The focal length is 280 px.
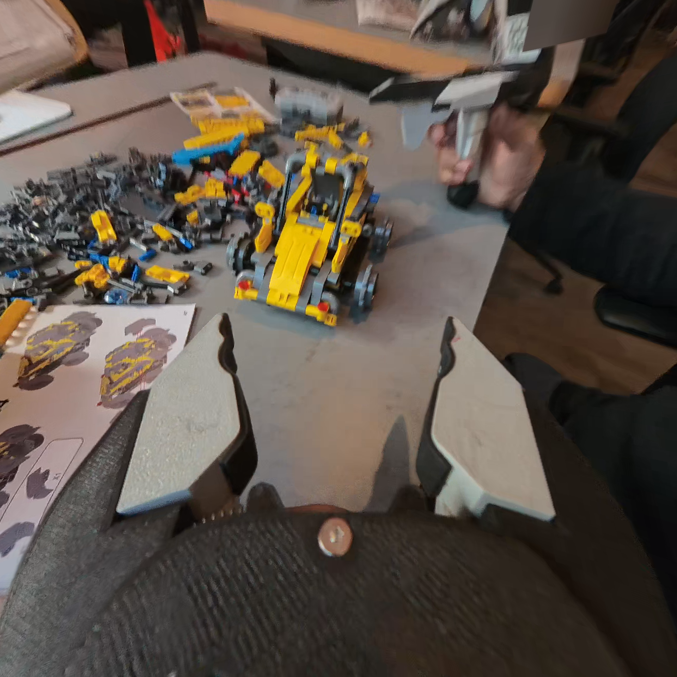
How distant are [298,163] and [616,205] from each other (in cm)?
32.8

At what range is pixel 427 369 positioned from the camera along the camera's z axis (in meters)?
0.226

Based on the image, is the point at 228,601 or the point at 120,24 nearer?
the point at 228,601

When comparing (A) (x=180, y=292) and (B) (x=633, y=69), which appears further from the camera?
(B) (x=633, y=69)

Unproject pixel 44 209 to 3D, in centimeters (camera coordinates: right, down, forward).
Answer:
(-29.0, -12.7, 28.0)

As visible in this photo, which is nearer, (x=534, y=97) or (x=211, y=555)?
(x=211, y=555)

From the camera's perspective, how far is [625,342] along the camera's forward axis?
116.1 cm

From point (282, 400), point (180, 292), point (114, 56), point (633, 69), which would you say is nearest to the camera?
point (282, 400)

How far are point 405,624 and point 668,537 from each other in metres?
0.228

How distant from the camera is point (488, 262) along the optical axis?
1.009 ft

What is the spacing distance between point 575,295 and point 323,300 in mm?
1545

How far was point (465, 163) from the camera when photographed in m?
0.310

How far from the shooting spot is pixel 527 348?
3.629 feet

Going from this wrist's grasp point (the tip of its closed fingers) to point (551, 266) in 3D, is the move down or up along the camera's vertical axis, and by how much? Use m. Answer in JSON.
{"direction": "up", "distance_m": 0.298}

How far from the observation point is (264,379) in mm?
210

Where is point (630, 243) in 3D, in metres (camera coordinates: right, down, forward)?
(0.304, -0.099, 0.295)

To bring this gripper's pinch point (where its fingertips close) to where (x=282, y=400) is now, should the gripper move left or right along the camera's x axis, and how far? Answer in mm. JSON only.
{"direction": "left", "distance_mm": 39}

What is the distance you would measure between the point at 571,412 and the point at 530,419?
264 millimetres

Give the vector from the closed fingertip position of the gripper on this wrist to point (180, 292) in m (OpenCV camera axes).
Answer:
(-0.138, -0.025, 0.097)

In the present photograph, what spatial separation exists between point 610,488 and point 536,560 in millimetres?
223

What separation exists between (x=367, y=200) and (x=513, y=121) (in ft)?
0.577

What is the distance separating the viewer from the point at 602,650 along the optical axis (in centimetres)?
4.0

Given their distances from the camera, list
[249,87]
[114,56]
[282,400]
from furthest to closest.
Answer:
[114,56] > [249,87] > [282,400]

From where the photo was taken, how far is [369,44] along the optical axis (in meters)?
0.520

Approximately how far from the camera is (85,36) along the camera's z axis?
1.558 metres

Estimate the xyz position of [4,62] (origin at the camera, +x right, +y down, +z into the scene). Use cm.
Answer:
(-36.9, -30.6, 31.4)

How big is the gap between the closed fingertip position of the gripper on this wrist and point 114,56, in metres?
3.249
